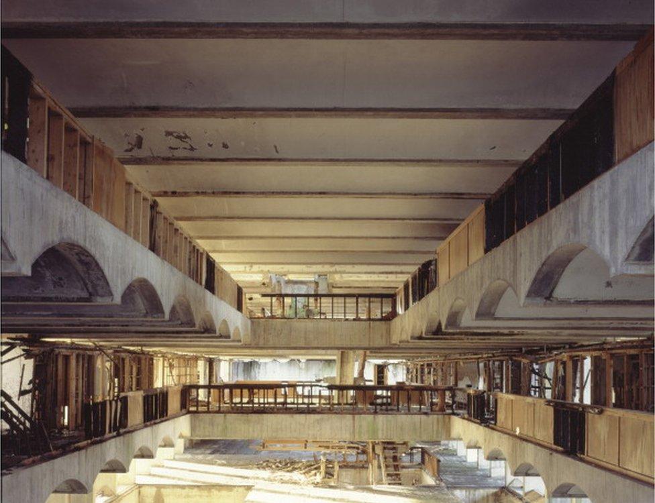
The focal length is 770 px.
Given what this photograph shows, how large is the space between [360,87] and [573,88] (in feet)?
9.81

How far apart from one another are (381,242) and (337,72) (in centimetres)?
1245

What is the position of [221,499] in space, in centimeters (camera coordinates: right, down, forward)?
(-400, 942, 2931)

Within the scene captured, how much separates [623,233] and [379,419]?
2183 cm

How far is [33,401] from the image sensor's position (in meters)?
17.2

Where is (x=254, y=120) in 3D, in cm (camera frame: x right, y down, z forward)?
(-118, -212, 1252)

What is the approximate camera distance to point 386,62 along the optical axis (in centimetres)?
1029

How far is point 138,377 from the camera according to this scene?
3061 cm

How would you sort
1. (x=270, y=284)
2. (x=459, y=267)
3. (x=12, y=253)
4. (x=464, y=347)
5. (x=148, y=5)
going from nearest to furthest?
(x=12, y=253) → (x=148, y=5) → (x=459, y=267) → (x=464, y=347) → (x=270, y=284)

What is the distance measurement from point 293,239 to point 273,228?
1.48 meters

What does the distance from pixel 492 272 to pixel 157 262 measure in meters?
5.27

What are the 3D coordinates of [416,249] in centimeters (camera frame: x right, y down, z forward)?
(268, -5, 2331)

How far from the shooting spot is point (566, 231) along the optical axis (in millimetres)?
7914

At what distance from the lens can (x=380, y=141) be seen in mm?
13406

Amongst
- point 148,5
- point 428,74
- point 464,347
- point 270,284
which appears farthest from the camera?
point 270,284

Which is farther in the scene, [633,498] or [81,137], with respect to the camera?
[633,498]

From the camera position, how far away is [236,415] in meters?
27.6

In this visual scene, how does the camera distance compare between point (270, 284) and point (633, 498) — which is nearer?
point (633, 498)

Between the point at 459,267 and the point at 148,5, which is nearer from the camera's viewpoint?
the point at 148,5

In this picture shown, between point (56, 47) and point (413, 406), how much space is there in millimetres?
25418

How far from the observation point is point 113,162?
10.3 metres

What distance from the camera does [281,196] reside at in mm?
16922

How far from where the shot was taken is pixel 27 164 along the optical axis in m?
7.35
